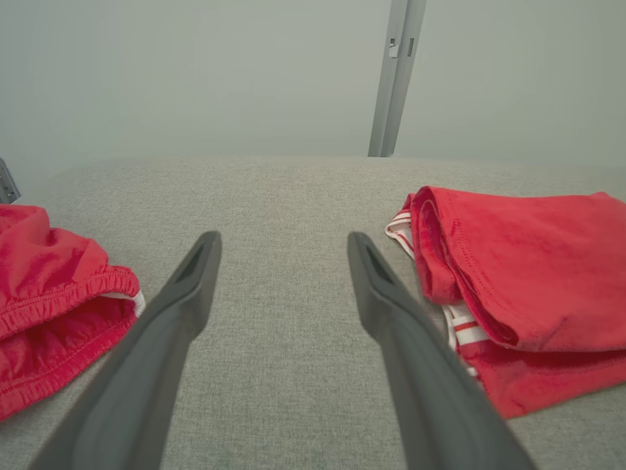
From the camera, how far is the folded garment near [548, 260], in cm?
24.3 centimeters.
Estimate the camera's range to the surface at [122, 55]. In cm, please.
63.5 centimeters.
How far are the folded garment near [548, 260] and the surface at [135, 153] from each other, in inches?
33.2 inches.
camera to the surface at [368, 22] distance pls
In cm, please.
64.6 centimeters.
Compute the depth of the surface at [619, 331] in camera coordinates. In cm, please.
20.8 centimeters.
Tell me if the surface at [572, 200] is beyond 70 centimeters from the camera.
Nope.
